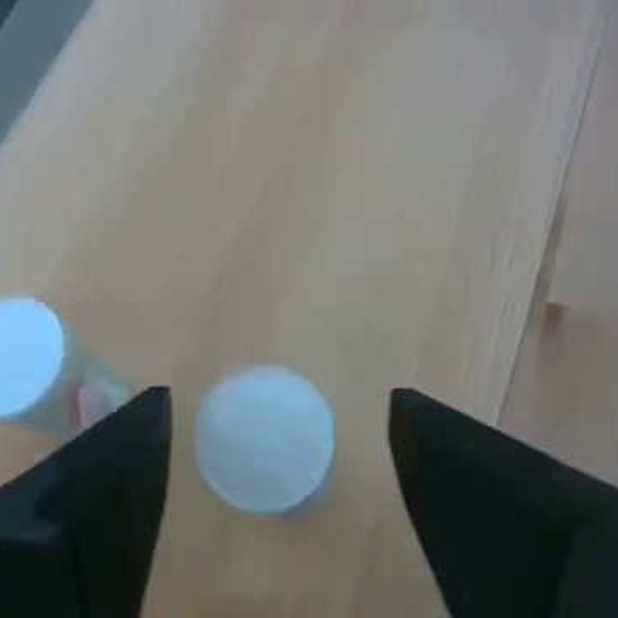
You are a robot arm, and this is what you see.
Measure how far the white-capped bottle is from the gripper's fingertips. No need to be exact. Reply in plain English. About 0.01 m.
